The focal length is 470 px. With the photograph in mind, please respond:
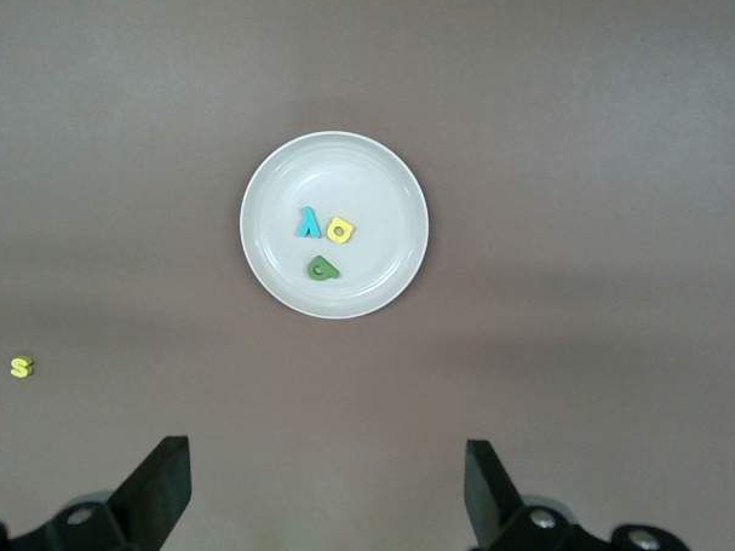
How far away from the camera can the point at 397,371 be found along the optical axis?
55.6cm

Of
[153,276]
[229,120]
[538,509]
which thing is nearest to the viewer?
[538,509]

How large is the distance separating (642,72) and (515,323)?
292mm

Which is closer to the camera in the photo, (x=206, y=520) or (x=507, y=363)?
(x=507, y=363)

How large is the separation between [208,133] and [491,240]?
1.069ft

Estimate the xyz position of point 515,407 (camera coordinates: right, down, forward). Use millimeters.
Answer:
(178, 159, 564)

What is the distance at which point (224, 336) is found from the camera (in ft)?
1.802

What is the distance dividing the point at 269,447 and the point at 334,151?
0.368 metres

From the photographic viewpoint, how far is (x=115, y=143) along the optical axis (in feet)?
1.638

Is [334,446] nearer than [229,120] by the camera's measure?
No

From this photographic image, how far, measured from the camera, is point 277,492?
59.8 cm

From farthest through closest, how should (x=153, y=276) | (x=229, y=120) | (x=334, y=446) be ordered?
(x=334, y=446) → (x=153, y=276) → (x=229, y=120)

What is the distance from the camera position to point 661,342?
543 millimetres

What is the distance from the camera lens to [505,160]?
499 millimetres

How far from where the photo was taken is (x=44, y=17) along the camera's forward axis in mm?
472

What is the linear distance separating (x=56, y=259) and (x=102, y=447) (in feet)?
0.803

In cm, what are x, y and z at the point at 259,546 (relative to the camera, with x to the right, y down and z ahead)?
(-14.4, 36.4, 61.9)

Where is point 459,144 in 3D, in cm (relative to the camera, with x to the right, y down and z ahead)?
(9.7, -13.8, 49.6)

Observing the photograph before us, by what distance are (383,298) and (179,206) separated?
0.246 m

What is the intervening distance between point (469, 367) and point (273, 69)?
394 mm

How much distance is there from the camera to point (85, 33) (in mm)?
474

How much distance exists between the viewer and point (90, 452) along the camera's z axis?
58.9cm

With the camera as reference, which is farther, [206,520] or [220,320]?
[206,520]
